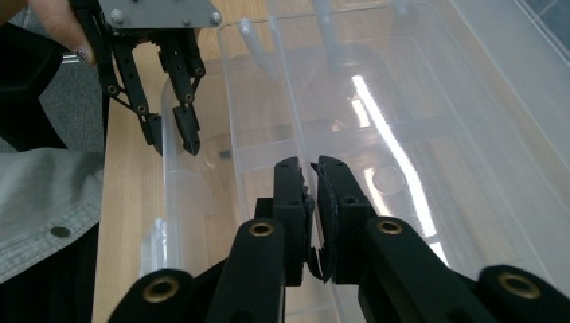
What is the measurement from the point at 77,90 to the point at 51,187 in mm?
975

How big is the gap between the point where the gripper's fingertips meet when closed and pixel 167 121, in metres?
0.15

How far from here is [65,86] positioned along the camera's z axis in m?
1.08

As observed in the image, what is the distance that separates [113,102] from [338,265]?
35.9 centimetres

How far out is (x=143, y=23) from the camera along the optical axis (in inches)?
6.03

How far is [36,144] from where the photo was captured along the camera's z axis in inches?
14.23

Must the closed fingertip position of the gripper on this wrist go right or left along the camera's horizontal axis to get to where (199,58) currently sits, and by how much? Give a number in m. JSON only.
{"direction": "left", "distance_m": 0.074}

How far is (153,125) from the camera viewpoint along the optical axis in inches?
8.74

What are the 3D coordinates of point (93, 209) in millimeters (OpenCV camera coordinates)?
(-208, 51, 316)

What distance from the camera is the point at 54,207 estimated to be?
0.29m

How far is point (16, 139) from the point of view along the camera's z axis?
34.4cm

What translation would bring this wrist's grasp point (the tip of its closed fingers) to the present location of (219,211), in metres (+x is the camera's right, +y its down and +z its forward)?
(-0.073, 0.041, 0.179)

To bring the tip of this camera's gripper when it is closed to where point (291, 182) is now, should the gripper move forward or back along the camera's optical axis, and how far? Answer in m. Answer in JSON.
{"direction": "back", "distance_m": 0.019}

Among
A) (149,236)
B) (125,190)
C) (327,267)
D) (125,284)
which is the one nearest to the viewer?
(327,267)

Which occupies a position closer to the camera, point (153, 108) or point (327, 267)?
point (327, 267)

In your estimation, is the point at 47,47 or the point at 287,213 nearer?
the point at 287,213

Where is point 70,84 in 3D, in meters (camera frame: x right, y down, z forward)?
(-0.800, -0.294, 1.085)

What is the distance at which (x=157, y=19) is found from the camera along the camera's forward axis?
0.16 meters

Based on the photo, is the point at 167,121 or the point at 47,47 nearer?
the point at 167,121

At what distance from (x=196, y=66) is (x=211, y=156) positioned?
11.7 cm

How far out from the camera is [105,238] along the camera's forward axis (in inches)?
10.79

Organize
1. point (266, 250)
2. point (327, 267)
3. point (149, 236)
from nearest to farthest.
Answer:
point (266, 250) < point (327, 267) < point (149, 236)

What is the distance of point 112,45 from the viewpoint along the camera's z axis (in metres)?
0.20

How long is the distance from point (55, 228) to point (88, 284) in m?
0.06

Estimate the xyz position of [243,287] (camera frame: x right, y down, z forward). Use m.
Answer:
(-0.007, 0.023, 0.053)

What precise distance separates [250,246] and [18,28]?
41.2cm

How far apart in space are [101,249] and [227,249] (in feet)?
0.38
